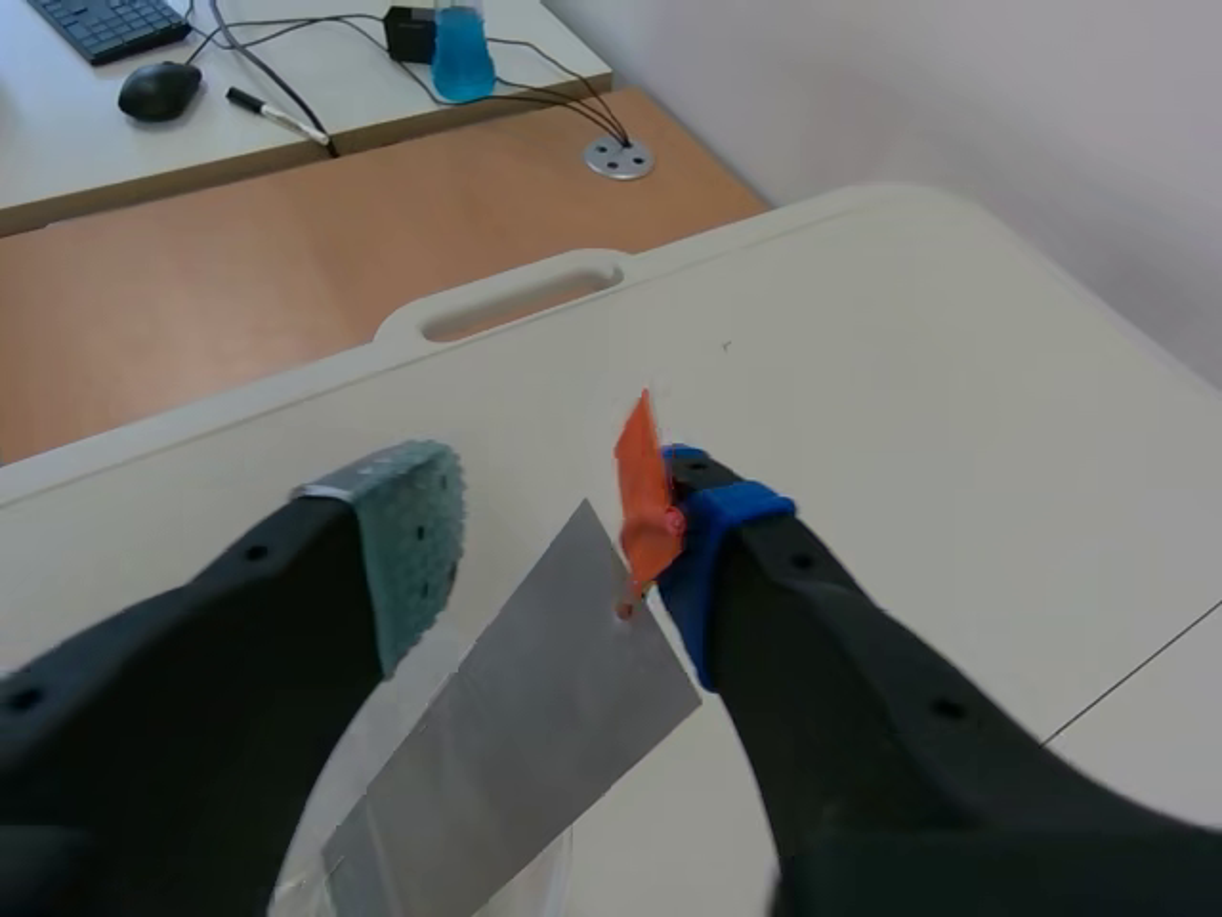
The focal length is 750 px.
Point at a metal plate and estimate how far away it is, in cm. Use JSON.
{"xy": [617, 161], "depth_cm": 79.5}
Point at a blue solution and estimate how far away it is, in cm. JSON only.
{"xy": [464, 77], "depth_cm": 79.8}
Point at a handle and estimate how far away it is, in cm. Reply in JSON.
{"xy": [447, 316], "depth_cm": 34.9}
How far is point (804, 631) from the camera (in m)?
0.07
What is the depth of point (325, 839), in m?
0.22
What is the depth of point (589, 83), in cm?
86.4
